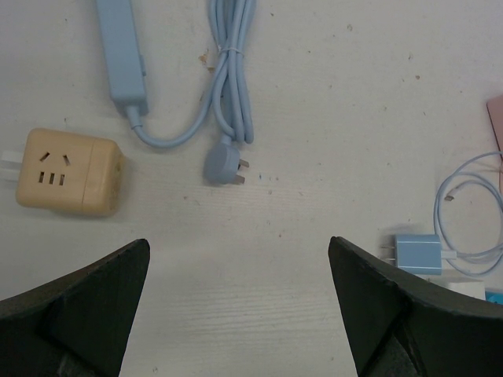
quick check: the beige adapter at (x=69, y=173) to the left of gripper?
Yes.
Which way does the blue power strip at (x=122, y=51) have to go in the picture to reach the beige adapter at (x=69, y=173)? Up or down?
Down.
Lateral avoidance of the blue power strip at (x=122, y=51): which direction should the gripper move?
Right.
Can you tell me whether moving the gripper 20 centimeters forward would leave its fingertips short of the blue power strip at (x=122, y=51)?
No.
